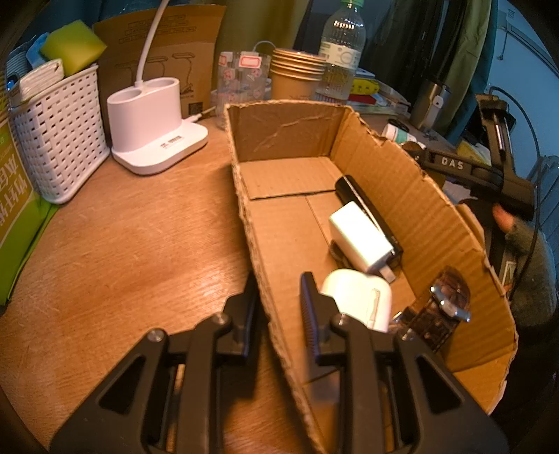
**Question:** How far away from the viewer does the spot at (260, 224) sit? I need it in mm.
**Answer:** 162 mm.

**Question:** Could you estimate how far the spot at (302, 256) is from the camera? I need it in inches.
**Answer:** 5.9 in.

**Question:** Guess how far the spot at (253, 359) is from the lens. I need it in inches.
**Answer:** 4.1 in.

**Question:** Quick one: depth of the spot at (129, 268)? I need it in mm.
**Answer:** 120 mm.

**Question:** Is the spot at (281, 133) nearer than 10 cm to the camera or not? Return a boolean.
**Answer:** False

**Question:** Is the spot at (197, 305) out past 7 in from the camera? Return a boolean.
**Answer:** False

